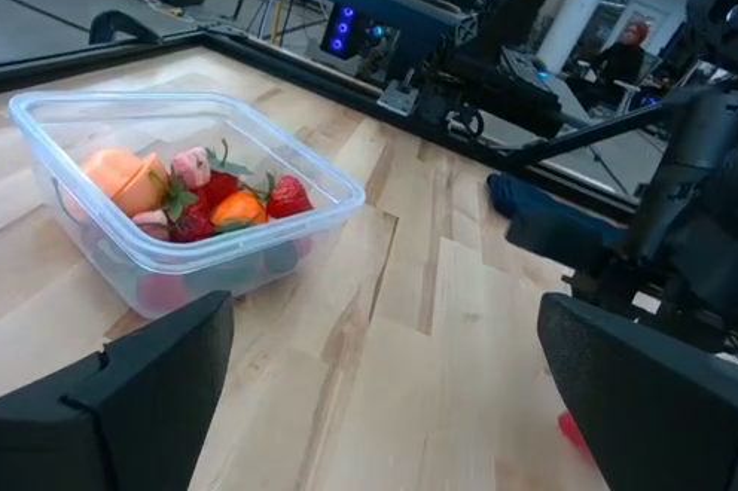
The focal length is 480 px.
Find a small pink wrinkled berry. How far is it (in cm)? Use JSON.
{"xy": [189, 162], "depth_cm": 32.9}
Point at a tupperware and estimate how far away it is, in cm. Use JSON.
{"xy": [159, 273], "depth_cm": 22.2}
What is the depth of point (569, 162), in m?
0.789
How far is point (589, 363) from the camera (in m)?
0.088
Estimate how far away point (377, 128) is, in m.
0.674
